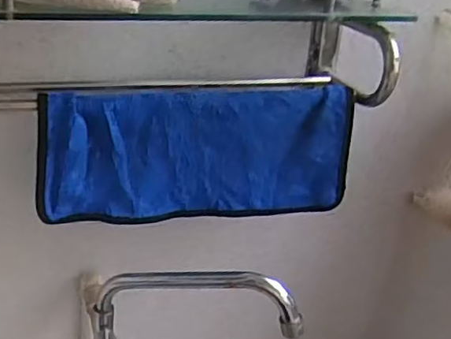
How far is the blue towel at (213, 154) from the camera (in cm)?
62.5
